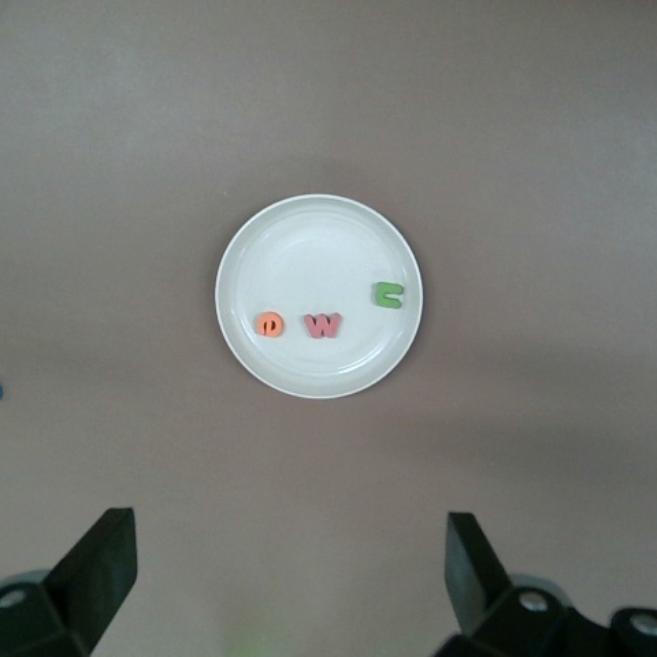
Ignoring sideways offset, the plate @ (319, 294) is ahead of the fingertips along the gripper's axis by 370 millimetres.
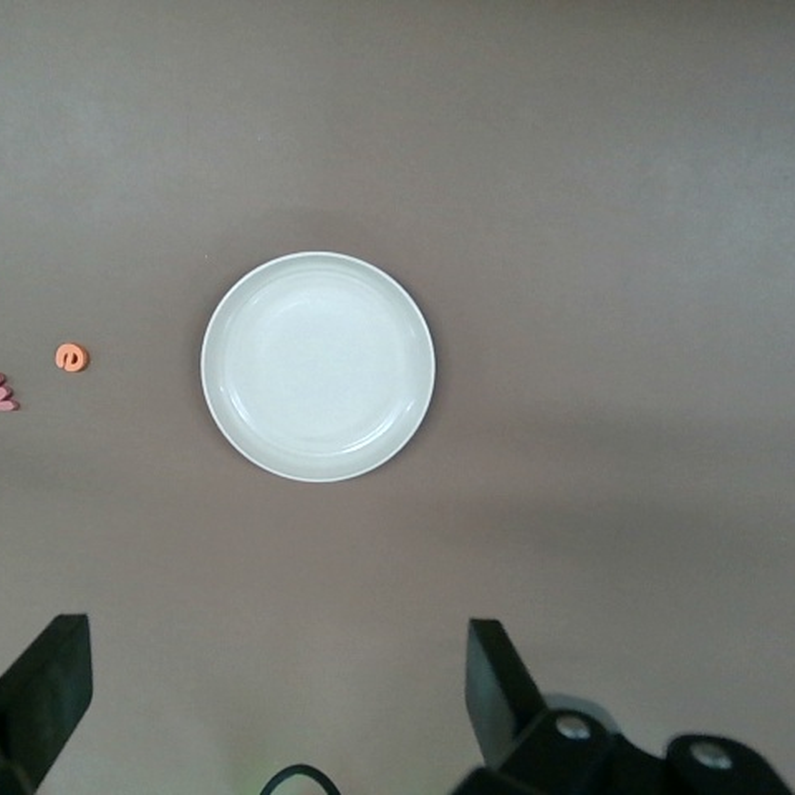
Ignoring sideways offset, the plate @ (317, 351) is ahead of the fingertips along the gripper's axis by 406 millimetres.
